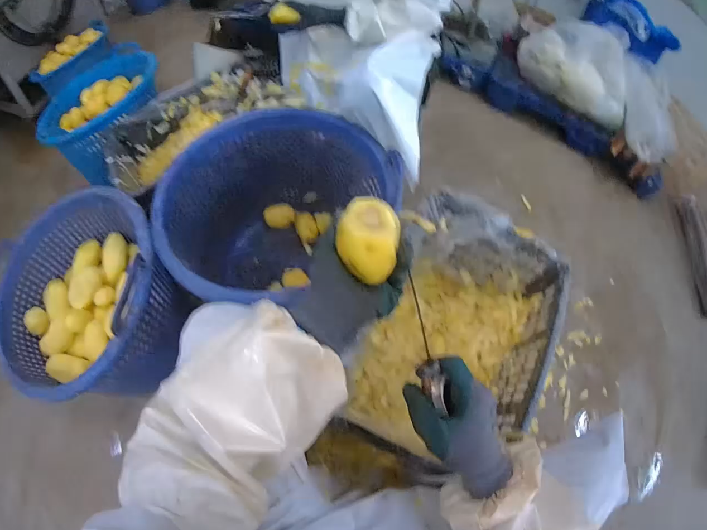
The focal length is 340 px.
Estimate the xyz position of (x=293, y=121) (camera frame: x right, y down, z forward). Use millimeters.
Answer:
(-123, -308, 678)

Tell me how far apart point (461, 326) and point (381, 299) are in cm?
47.6

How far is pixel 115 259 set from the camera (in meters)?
0.65

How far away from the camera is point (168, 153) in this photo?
890mm

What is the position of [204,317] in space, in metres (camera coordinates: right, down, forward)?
(-0.169, 0.058, 0.360)

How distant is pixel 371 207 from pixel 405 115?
0.27m

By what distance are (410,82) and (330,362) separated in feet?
1.62

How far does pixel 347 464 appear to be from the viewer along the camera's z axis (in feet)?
1.97

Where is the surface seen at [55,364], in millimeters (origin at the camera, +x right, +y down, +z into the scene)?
(-612, 195, 483)

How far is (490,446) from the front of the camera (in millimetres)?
283

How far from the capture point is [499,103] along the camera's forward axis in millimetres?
1158

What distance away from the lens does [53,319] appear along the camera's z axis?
0.52 m

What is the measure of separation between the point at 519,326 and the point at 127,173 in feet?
3.42

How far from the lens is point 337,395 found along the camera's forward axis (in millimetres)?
302

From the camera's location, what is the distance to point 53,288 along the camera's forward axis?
1.888 ft

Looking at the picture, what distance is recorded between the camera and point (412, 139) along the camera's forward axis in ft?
1.80

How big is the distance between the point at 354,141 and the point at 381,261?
0.43 meters

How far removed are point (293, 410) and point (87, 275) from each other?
2.045 feet
